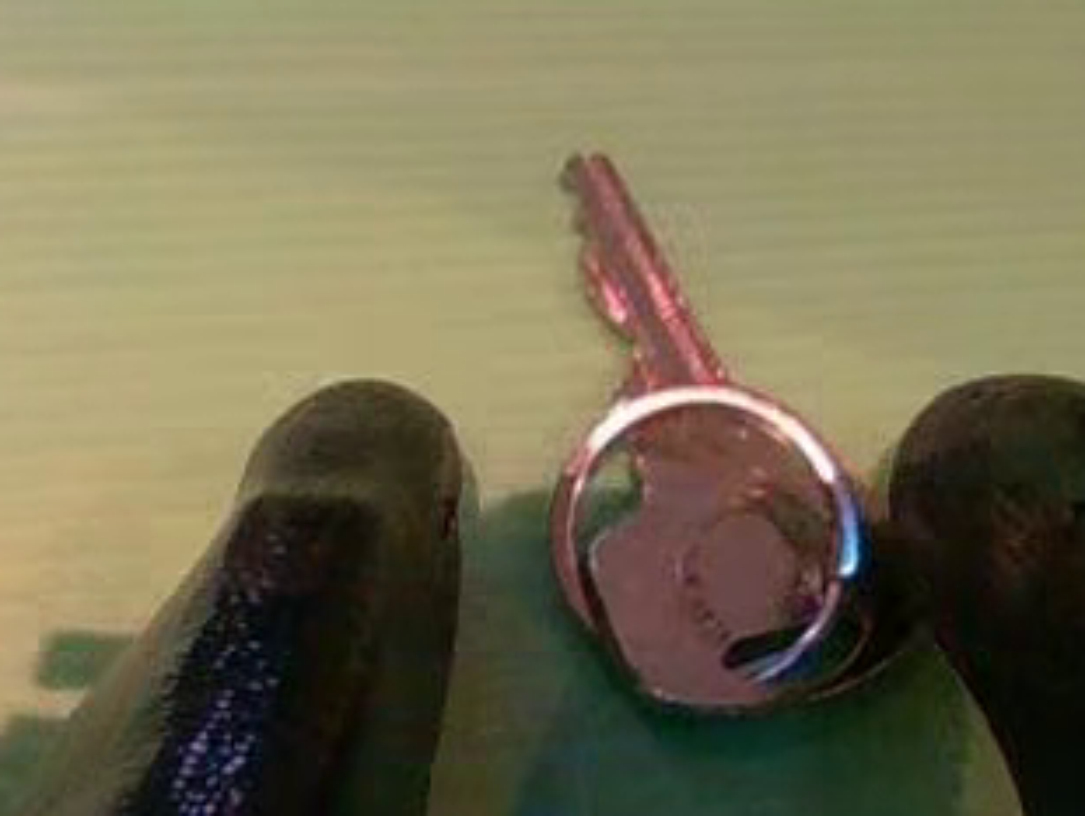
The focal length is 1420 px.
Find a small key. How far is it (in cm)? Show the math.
Pixel: (726, 590)
Endpoints: (553, 543), (750, 391)
Span in pixels = √((750 - 553)² + (543 - 391)²) = 249 px
Physical span ≈ 1.9 cm
Depth = focal length × physical span / span in pixels = 1420 × 1.9 / 249 = 10.8 cm
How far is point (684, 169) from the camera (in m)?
0.14
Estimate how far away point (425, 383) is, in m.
0.12
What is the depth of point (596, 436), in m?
0.11
